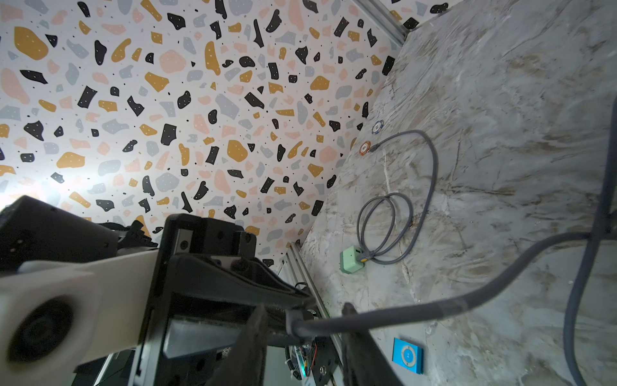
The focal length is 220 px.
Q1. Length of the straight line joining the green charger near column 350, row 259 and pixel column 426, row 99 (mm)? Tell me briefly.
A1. I'd say 354 mm.

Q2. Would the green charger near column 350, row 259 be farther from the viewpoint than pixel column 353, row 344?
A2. yes

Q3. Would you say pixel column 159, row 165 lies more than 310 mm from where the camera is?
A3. yes

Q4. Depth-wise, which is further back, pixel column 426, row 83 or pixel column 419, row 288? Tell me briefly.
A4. Pixel column 426, row 83, I'd say.

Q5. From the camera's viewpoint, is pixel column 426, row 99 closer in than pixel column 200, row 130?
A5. yes

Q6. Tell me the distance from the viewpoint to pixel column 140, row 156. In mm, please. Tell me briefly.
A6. Its depth is about 602 mm.

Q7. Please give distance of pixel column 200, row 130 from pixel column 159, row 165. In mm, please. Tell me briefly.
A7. Best guess: 148 mm.

